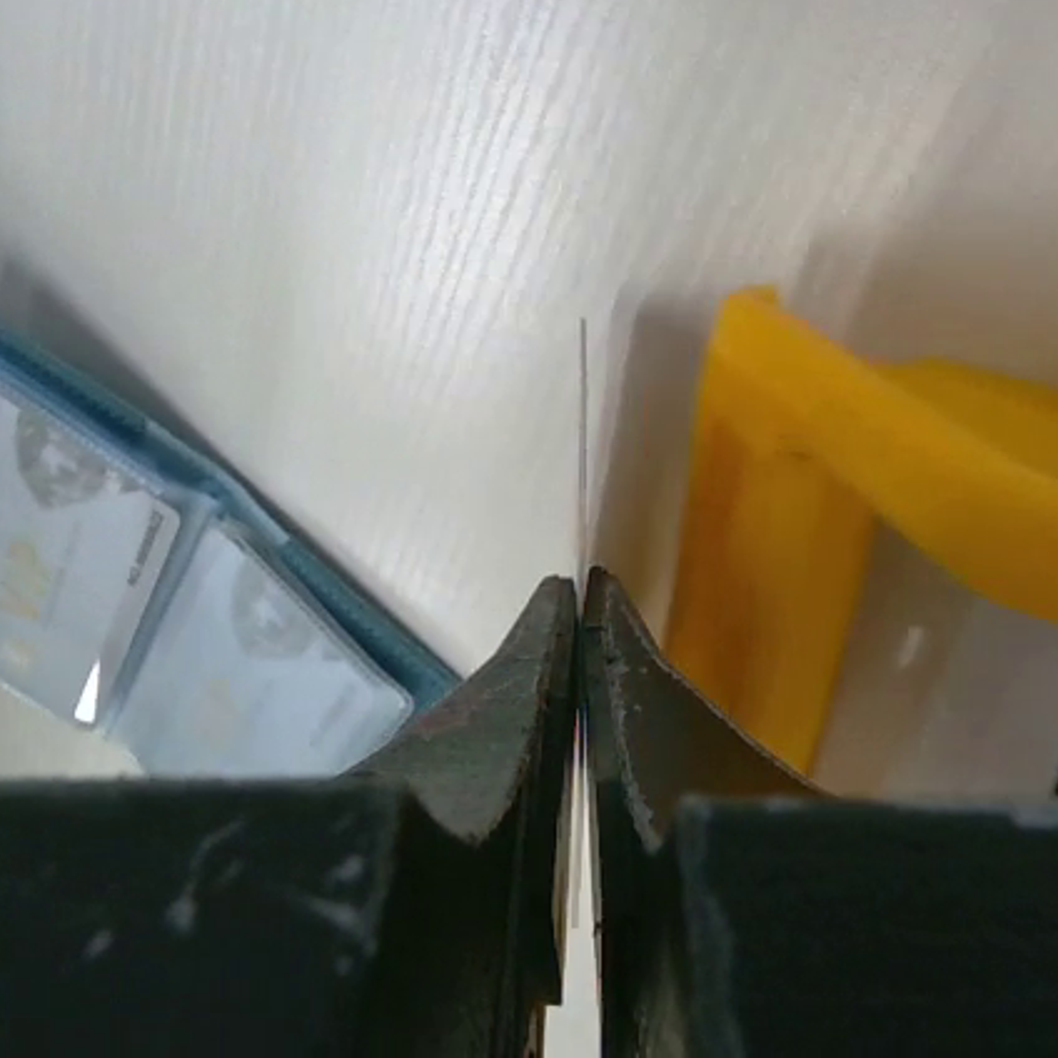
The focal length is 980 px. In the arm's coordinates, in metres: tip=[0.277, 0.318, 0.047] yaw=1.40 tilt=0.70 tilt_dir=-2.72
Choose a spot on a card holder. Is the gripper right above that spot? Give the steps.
Card holder: pixel (91, 520)
Spot straight below the gripper: (662, 530)
Offset right in the picture ~ -0.128 m
Offset up in the picture ~ -0.014 m
Picture right, in the arm's axes = (cos(yaw), sin(yaw)) = (cos(1.40), sin(1.40)) = (0.170, 0.985)
Picture up, in the arm's axes = (-sin(yaw), cos(yaw)) = (-0.985, 0.170)
Move = offset right * picture right + offset up * picture up = -0.128 * (0.170, 0.985) + (-0.014) * (-0.985, 0.170) = (-0.008, -0.128) m
New position = tip + move = (0.277, 0.318) + (-0.008, -0.128) = (0.269, 0.190) m
Distance to move = sqrt((-0.008)**2 + (-0.128)**2) = 0.128 m
Lined up (within 0.02 m)? 0.128 >= 0.02, so no
